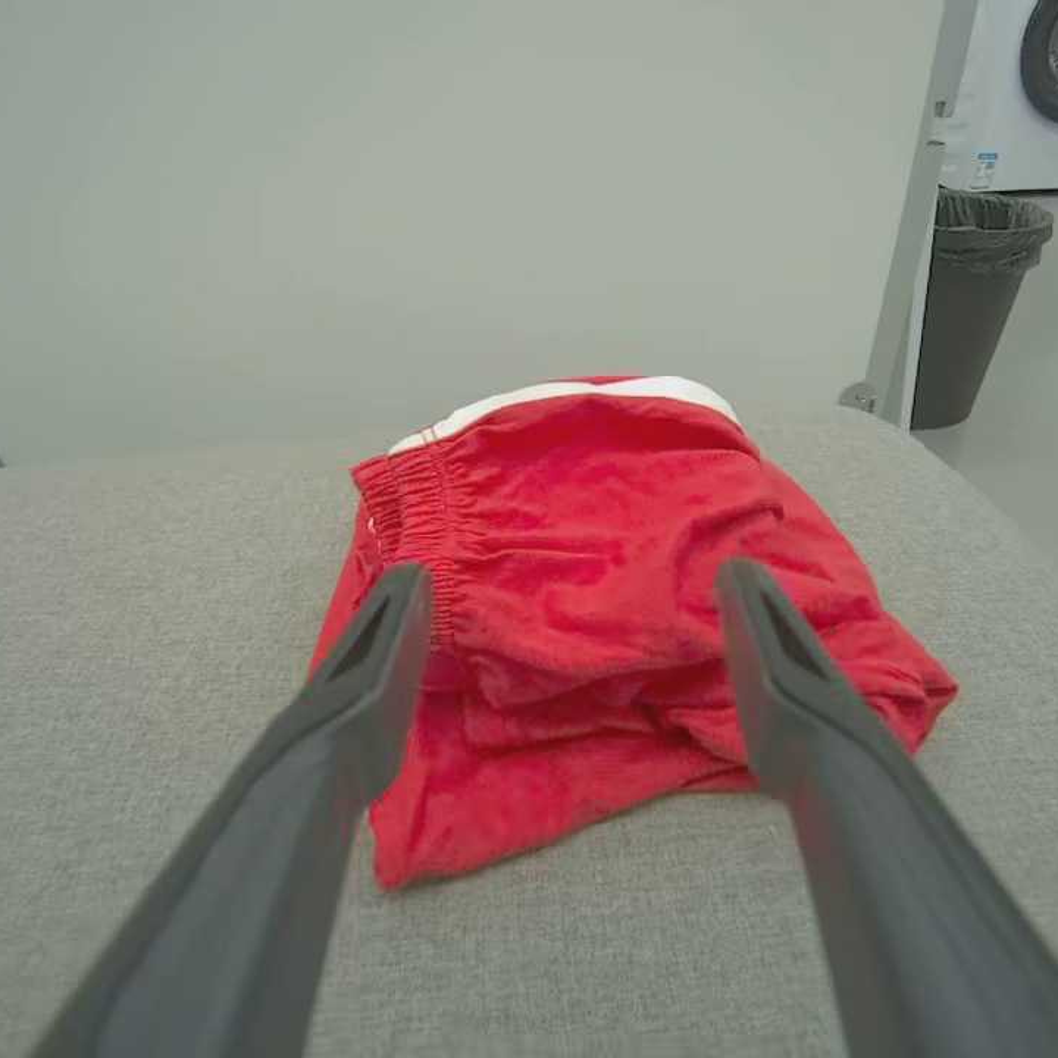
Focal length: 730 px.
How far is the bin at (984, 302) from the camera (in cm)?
101.2
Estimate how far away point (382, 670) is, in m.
0.088
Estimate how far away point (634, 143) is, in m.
0.584
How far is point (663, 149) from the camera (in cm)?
58.7
